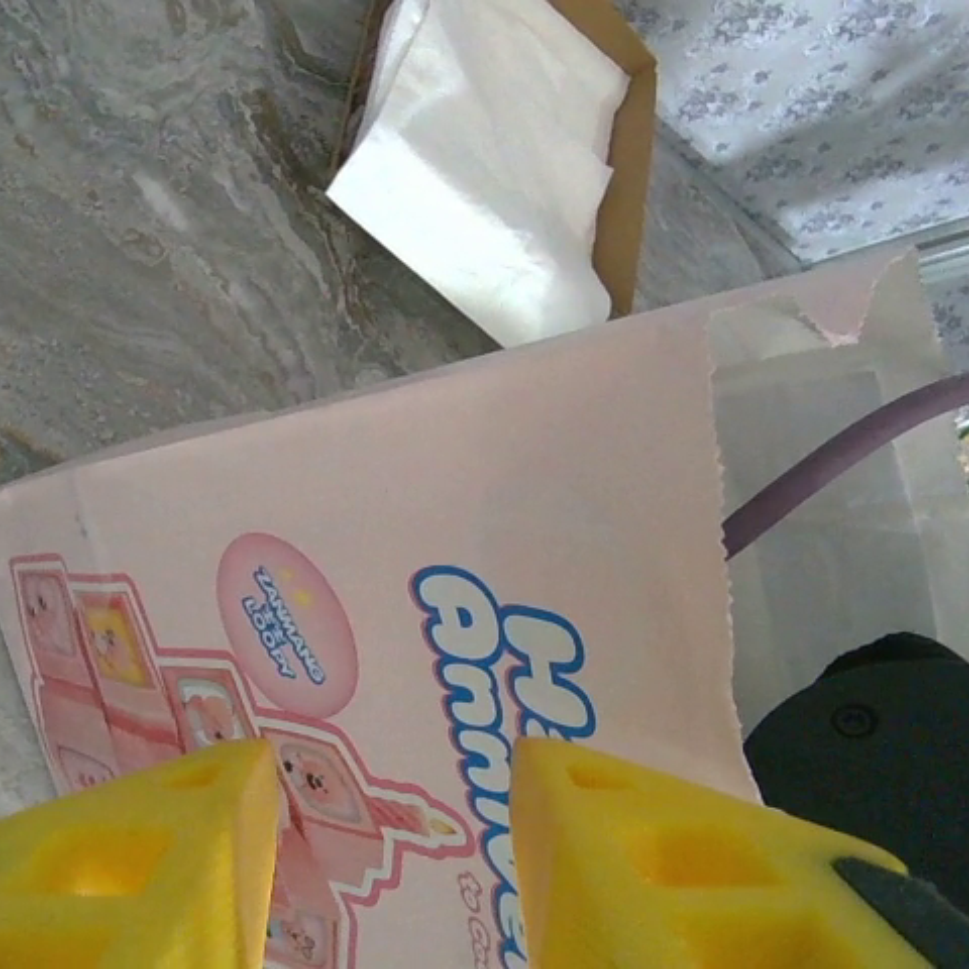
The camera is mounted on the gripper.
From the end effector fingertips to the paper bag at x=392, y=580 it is 2.4 inches.
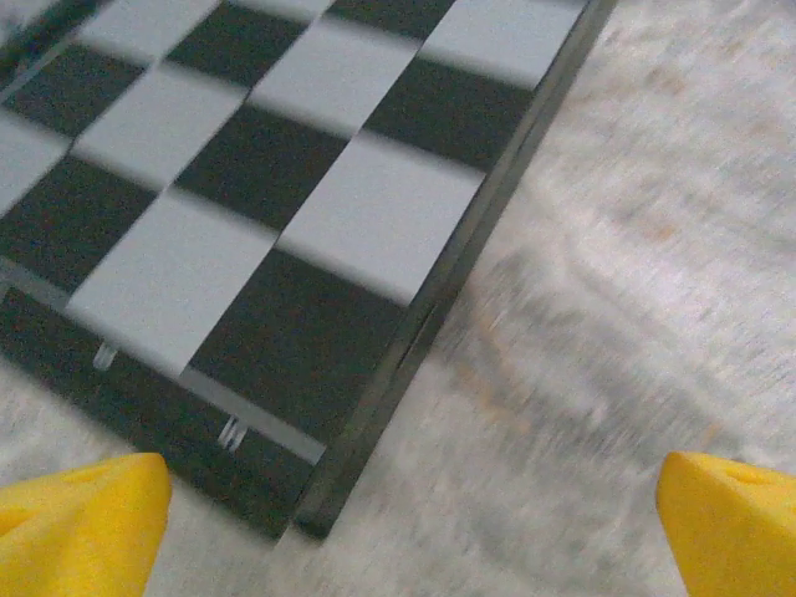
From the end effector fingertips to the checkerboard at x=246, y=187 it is 3.6 inches.
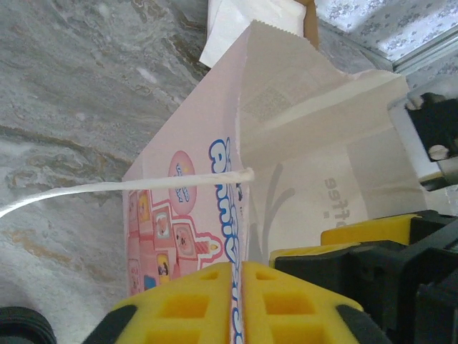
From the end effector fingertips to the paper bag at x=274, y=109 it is 5.2 inches.
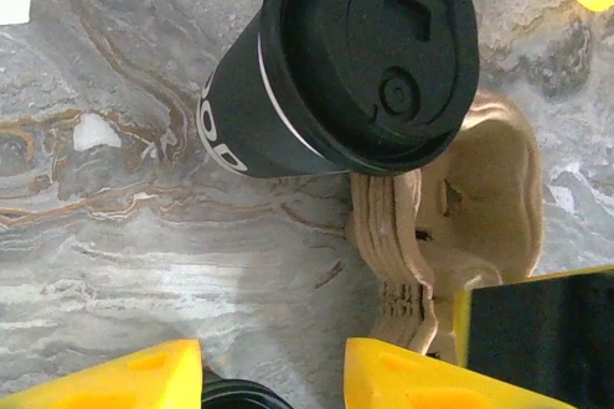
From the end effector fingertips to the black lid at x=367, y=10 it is 4.4 inches.
